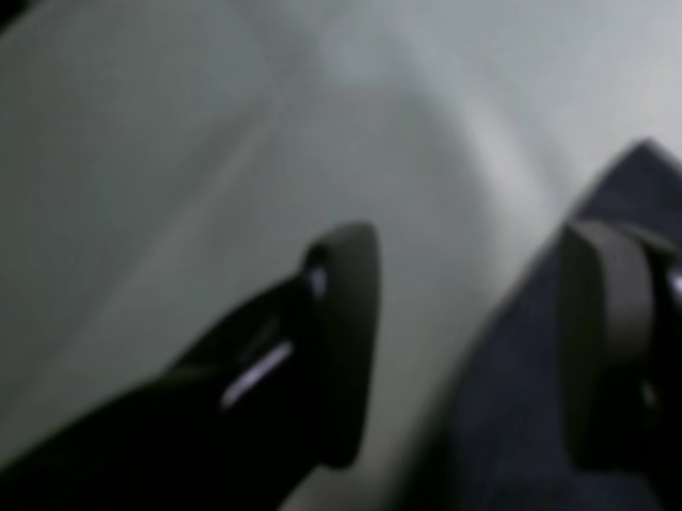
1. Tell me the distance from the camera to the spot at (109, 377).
8 inches
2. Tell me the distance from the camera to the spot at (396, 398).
8 inches
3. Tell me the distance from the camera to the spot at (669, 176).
9 inches
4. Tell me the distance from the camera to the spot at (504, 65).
10 inches
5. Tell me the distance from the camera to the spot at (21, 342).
8 inches
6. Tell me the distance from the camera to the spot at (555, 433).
7 inches
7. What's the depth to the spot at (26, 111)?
10 inches
